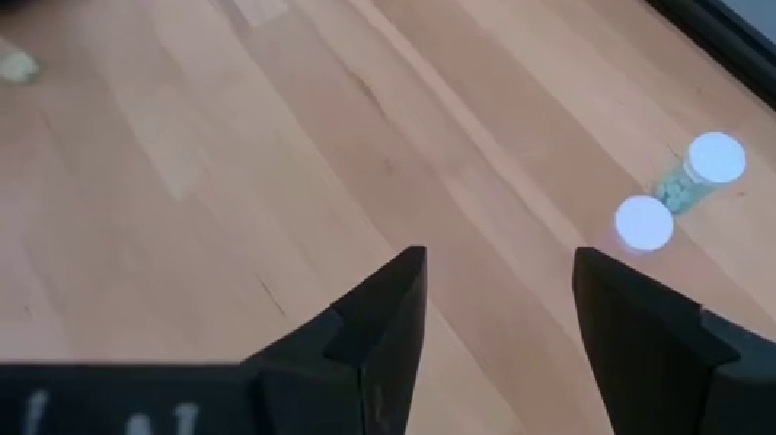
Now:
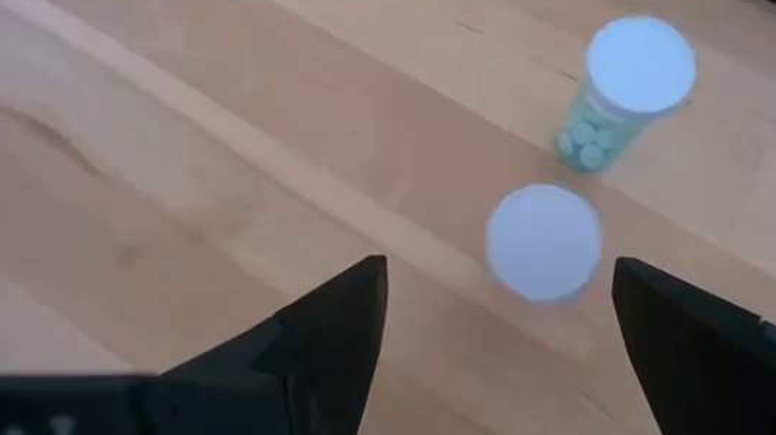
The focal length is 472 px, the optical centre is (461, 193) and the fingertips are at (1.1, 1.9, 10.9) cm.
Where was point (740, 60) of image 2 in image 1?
out of view
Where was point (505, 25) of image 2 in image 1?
[644, 110]
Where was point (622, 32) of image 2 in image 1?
[713, 140]
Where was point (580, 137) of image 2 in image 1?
[670, 190]
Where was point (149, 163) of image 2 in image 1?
[414, 121]
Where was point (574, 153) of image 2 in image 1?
[663, 198]
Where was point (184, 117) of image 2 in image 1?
[441, 102]
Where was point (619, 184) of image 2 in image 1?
[684, 224]
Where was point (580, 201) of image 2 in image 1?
[670, 217]
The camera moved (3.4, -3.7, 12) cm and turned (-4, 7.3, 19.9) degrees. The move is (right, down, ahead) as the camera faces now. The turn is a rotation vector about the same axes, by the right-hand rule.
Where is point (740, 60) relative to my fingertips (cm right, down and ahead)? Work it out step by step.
Same point in image 1: out of view, so can't triangulate
Depth ~ 18.0 cm
Right of the camera ~ 10.8 cm
Down from the camera ~ -5.2 cm
Offset = (right, down, depth) - fingertips = (10.8, -5.2, 18.0) - (1.1, 1.9, 10.9) = (9.7, -7.1, 7.1) cm
If I closed now, would that point be between the fingertips? no
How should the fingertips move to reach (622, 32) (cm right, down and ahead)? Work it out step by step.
Same point in image 1: (713, 140)
Lens distortion: small, but the point shifts too little to triangulate reliably
Depth ~ 11.7 cm
Right of the camera = (x - centre x) * depth / focal length = (622 - 461) * 11.7 / 472 = 4.0 cm
Down from the camera = (y - centre y) * depth / focal length = (32 - 193) * 11.7 / 472 = -4.0 cm
Offset = (right, down, depth) - fingertips = (4.0, -4.0, 11.7) - (1.1, 1.9, 10.9) = (2.9, -5.9, 0.8) cm
If I closed now, would that point be between the fingertips? no
